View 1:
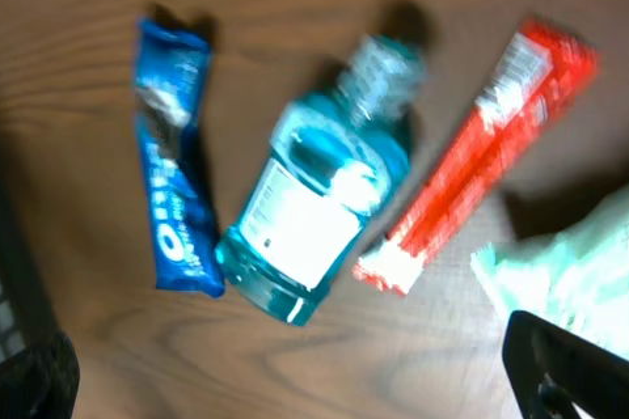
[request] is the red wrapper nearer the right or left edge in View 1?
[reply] right
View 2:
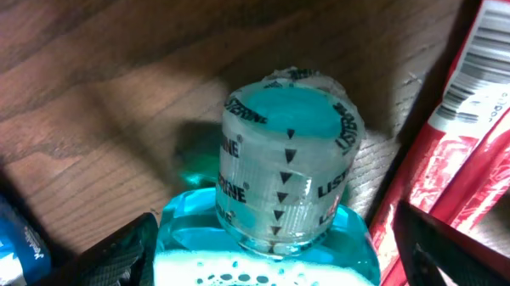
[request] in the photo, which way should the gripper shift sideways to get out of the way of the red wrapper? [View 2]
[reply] left
